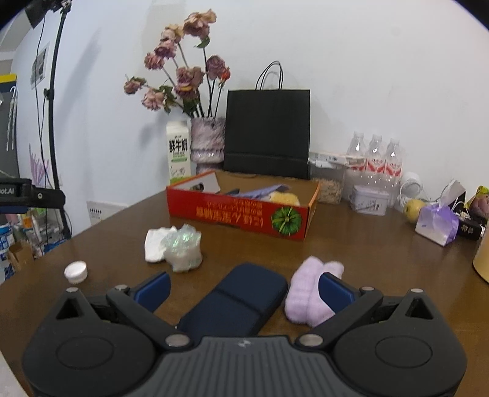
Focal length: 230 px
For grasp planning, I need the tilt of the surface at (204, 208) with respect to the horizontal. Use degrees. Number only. 87
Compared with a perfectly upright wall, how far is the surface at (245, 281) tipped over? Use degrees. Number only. 85
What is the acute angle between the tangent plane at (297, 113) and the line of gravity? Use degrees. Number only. 0
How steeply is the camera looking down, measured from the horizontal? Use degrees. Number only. 17
